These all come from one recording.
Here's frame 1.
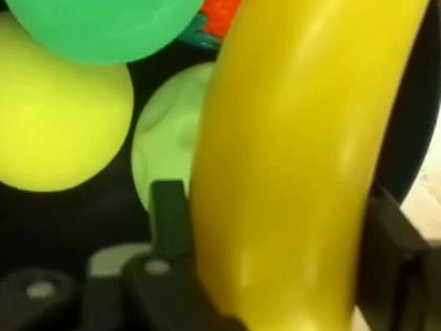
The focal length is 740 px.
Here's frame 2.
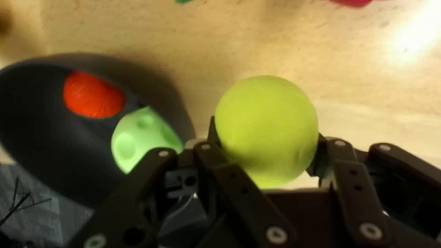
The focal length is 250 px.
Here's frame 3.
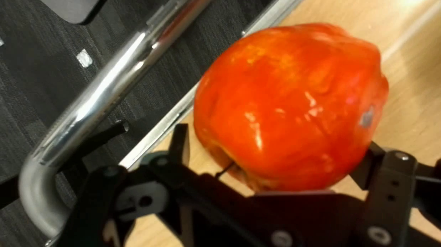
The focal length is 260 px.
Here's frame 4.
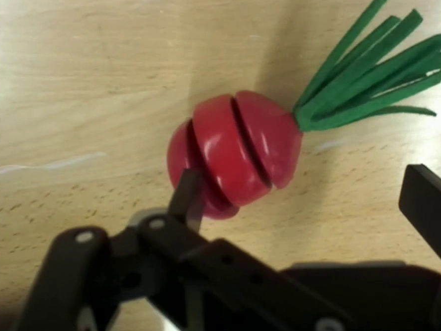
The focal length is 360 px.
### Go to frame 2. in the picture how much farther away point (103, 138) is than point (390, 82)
Roughly 3.4 inches.

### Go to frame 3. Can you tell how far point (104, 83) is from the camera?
7.3 inches, roughly.

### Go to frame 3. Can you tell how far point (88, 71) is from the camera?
The depth is 40.1 inches.

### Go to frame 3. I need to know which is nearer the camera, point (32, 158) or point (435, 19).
Point (435, 19) is nearer the lens.

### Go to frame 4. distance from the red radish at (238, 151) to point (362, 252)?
Around 4.3 inches, point to point.

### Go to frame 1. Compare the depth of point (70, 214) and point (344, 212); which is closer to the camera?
The closer one is point (344, 212).

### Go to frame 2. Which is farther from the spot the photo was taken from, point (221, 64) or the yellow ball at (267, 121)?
Farther: point (221, 64)

